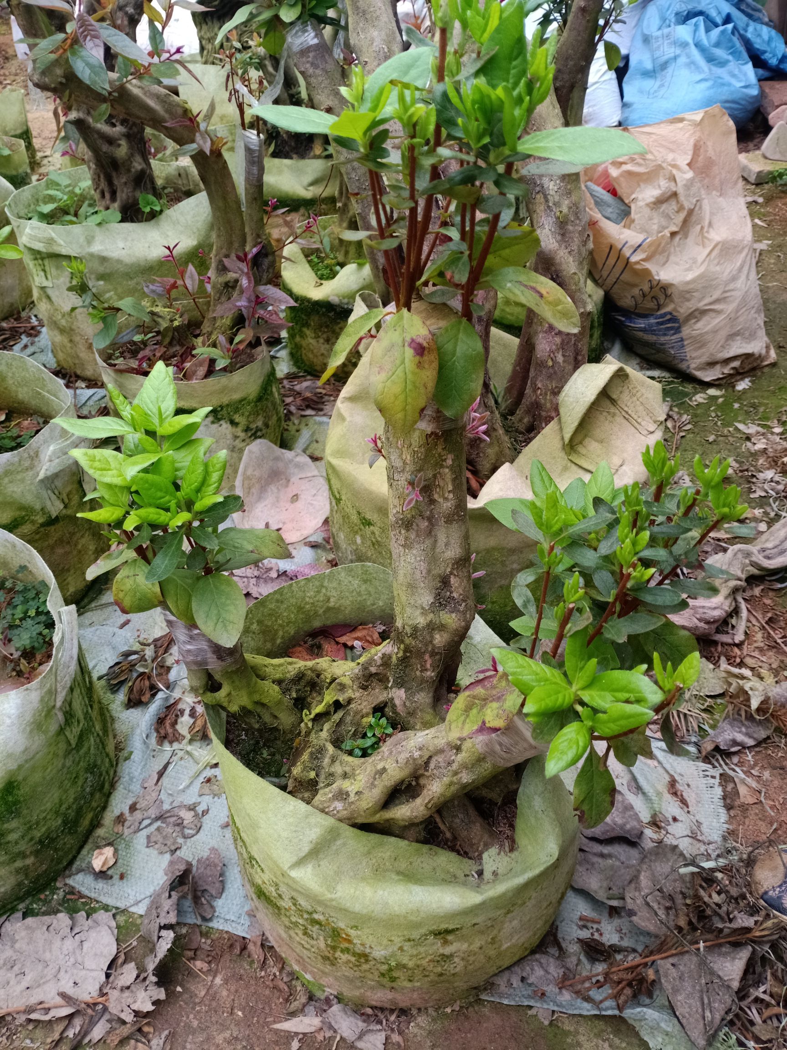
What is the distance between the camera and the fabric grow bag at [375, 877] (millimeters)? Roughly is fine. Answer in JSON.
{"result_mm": 914}

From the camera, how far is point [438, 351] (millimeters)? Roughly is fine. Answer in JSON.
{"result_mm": 722}

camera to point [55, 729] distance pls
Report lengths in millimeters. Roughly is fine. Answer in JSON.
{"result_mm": 1120}

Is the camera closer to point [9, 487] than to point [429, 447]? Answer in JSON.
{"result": false}

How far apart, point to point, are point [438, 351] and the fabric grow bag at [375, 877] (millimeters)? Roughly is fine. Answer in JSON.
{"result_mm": 510}

